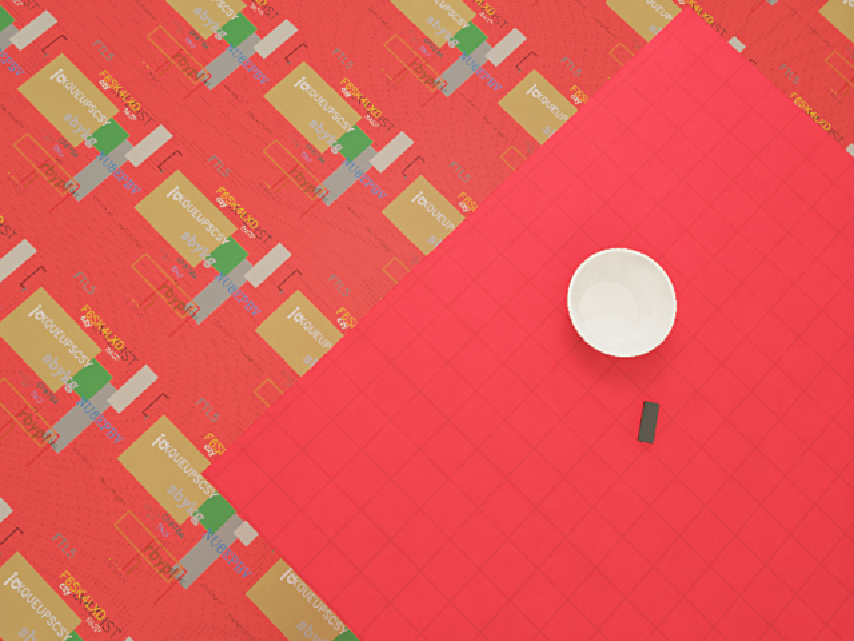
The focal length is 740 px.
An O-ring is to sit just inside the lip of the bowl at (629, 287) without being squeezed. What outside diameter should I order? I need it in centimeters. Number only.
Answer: 13.3
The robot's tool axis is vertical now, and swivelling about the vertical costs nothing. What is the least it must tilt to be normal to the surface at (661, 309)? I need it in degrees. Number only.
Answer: 65
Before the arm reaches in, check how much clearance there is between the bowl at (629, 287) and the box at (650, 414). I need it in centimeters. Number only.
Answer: 7.1
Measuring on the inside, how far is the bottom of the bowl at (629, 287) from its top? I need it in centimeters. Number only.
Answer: 5.4
